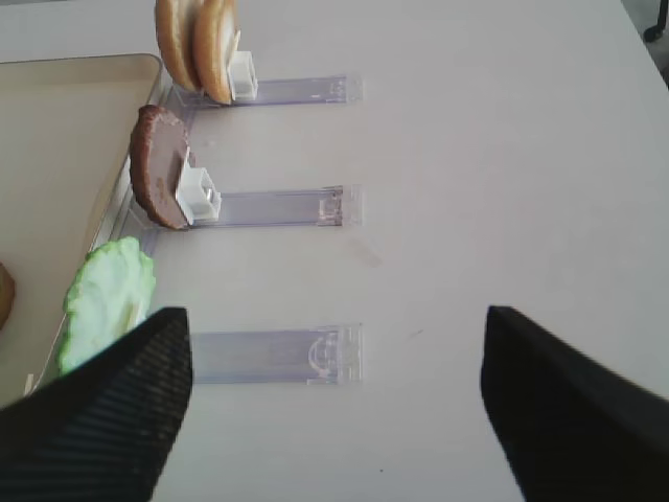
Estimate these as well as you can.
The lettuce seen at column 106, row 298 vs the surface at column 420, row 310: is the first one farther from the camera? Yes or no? No
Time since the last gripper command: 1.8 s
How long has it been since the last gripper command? 1.8 s
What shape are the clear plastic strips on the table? They are long, straight rectangles.
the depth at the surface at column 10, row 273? 34.0 cm
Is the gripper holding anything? No, nothing is held between the two dark gripper fingers.
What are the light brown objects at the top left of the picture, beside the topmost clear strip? They look like toy burger buns.
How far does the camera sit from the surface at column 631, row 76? 45.5 cm
